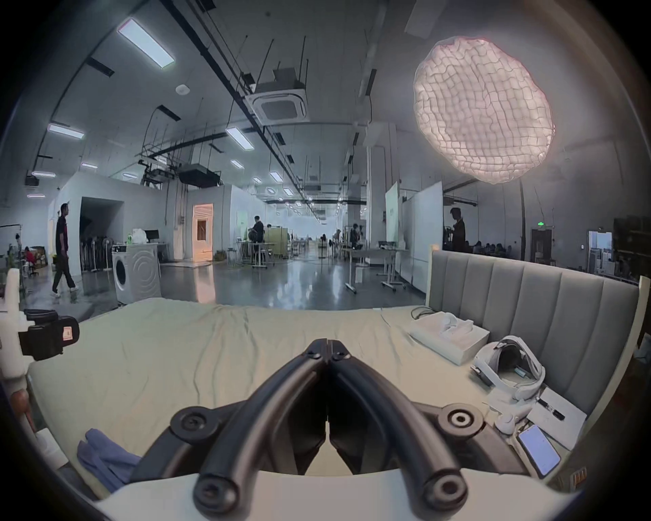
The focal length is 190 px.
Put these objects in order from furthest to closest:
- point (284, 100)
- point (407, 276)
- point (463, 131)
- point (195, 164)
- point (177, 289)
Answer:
point (195, 164)
point (407, 276)
point (177, 289)
point (284, 100)
point (463, 131)

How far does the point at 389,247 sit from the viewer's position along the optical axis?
139.14 inches

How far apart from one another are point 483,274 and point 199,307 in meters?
1.474

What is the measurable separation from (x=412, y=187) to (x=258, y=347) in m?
7.262

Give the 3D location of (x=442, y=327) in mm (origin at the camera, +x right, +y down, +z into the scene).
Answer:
(449, 253, 623)

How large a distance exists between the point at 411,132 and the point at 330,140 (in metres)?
3.051

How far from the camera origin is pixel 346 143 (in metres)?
6.404

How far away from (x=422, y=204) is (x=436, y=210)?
53.9 centimetres

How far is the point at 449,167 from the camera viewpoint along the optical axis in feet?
20.369

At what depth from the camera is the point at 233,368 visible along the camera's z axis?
503mm

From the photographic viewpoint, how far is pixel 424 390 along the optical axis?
0.413m

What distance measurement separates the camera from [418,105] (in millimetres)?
820

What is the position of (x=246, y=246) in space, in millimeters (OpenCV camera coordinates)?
(-2842, -518, 6578)

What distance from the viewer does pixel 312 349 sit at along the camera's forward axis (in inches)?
3.59

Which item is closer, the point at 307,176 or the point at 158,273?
the point at 158,273

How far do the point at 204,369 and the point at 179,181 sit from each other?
8.343 m

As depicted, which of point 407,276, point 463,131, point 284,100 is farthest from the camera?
point 407,276

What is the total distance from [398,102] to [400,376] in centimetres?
633.5

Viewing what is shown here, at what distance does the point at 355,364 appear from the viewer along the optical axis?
77 mm

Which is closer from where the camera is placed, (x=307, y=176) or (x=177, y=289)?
(x=177, y=289)

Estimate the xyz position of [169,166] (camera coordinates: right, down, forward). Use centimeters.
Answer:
(-564.7, -341.3, 495.5)

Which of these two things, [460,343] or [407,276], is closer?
[460,343]

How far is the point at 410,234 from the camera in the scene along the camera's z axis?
3.663m
